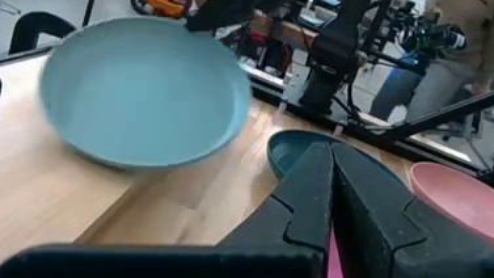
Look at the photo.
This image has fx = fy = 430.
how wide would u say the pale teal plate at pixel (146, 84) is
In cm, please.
19.7
